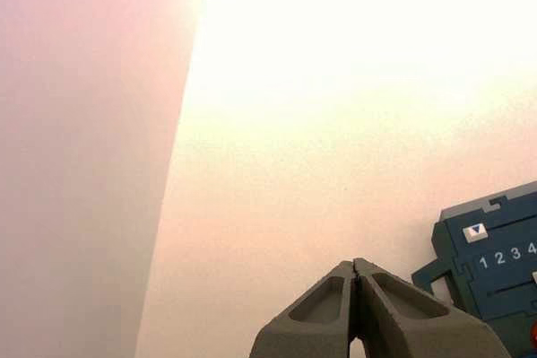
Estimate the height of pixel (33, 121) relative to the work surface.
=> Approx. 8.1 in.
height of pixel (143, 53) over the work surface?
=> Approx. 3.8 in.
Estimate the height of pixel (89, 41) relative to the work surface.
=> Approx. 6.8 in.
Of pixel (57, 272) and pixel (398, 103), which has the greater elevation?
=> Pixel (57, 272).
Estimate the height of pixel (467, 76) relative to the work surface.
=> Approx. 0.0 in.
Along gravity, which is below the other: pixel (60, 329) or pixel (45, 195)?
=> Pixel (60, 329).
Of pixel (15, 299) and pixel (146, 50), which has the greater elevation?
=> Pixel (15, 299).
